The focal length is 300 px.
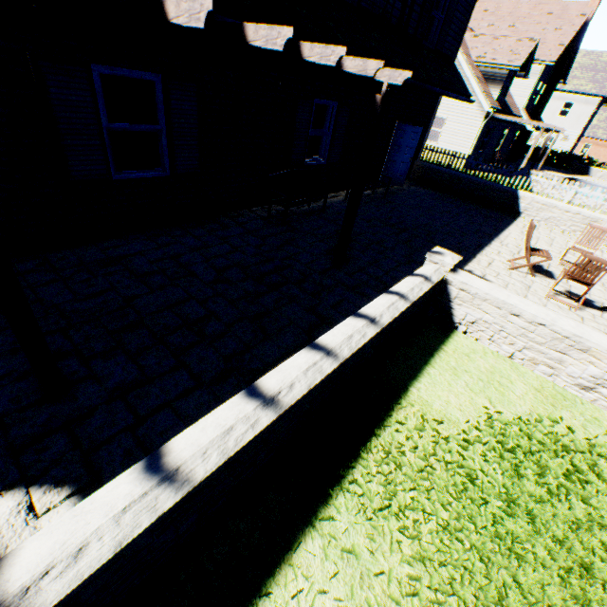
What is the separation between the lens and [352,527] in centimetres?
261

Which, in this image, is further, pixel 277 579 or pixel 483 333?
pixel 483 333

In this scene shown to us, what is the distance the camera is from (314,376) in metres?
2.68

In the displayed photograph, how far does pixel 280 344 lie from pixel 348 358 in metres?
1.28

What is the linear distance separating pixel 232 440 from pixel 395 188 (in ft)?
41.2

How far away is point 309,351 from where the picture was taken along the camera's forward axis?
9.47 ft

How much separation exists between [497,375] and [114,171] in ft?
22.6

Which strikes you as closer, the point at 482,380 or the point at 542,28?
the point at 482,380

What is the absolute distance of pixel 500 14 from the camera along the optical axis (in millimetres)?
25609

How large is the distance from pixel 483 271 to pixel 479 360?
11.1 ft

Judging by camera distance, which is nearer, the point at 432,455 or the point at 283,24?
the point at 432,455

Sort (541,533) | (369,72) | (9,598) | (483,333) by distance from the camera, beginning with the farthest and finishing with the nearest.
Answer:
(483,333) > (369,72) > (541,533) > (9,598)

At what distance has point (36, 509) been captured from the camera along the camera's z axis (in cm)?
224

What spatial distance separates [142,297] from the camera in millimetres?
4363

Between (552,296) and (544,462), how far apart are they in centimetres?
451

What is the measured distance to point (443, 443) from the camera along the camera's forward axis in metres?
3.27

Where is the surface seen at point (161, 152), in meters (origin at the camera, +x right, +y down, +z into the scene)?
(-2.63, -2.81, 5.63)

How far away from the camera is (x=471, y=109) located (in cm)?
1831

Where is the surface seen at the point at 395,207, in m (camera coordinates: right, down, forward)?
(3.08, -3.24, 10.20)

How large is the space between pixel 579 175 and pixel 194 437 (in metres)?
40.7

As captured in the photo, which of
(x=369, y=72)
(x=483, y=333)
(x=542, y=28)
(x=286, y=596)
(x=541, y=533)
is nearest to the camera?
(x=286, y=596)

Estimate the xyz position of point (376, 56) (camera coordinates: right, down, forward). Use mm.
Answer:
(1664, -5667, 6961)

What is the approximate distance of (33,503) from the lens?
2273mm
